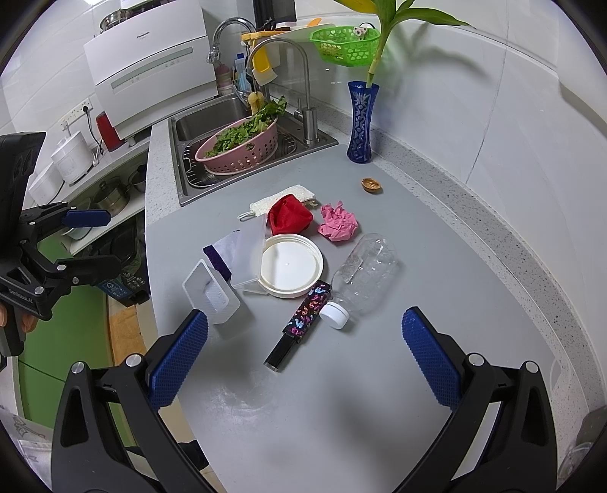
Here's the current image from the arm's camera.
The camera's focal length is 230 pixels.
Query: How far away does the tray at pixel 213,298 sit from the point where this was shot? A rough figure will do.
Result: 30 centimeters
Query: Tell me the distance between the tray at pixel 213,298 and the tube at pixel 302,315. A rough figure will do.
Result: 13 centimeters
Query: Of pixel 473,282 and pixel 136,280, which lies nearer to the camera?
Result: Pixel 473,282
